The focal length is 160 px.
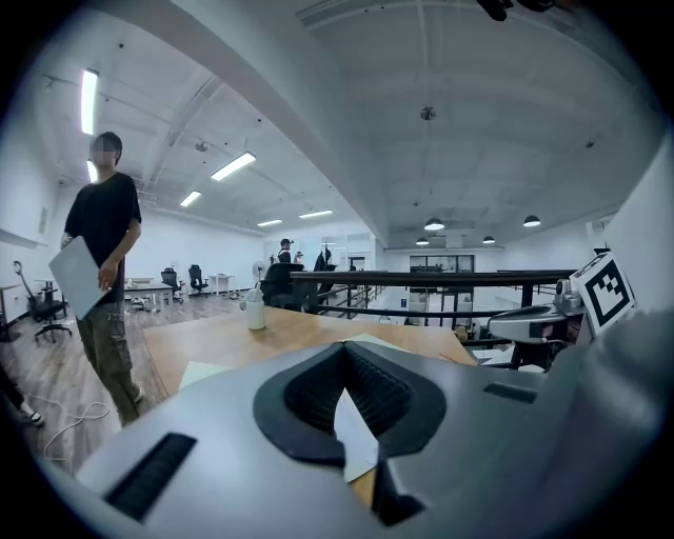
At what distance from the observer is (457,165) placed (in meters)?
2.972

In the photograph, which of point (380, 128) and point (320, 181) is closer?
point (380, 128)

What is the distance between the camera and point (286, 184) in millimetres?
3984

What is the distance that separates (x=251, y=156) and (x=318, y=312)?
99.40 inches

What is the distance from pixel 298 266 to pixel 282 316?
51.6cm

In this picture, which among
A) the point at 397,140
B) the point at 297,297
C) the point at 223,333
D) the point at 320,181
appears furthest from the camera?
the point at 320,181

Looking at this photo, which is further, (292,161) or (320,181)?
(320,181)

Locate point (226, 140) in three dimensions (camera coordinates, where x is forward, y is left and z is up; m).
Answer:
(2.163, 2.111, 2.406)

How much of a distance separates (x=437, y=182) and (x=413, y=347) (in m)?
4.878

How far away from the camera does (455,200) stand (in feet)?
14.433

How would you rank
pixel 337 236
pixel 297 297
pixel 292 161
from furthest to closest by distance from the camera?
1. pixel 337 236
2. pixel 292 161
3. pixel 297 297

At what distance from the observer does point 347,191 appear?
225.5 centimetres

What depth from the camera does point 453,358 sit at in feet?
1.345

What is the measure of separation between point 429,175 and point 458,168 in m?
0.784

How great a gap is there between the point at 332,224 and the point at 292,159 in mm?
3082

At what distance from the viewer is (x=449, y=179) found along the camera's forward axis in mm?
3527

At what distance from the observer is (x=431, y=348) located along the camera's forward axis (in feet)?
1.626

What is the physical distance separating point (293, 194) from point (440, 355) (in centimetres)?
507.1

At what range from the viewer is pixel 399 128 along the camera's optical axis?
7.582 ft

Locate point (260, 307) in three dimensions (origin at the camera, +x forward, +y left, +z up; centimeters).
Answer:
(68.7, 36.3, -19.0)

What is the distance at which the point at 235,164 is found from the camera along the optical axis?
2.096 meters

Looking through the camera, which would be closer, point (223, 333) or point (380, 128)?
point (223, 333)

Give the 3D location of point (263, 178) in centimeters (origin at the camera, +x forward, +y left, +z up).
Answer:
(356.4, 191.8, 228.8)
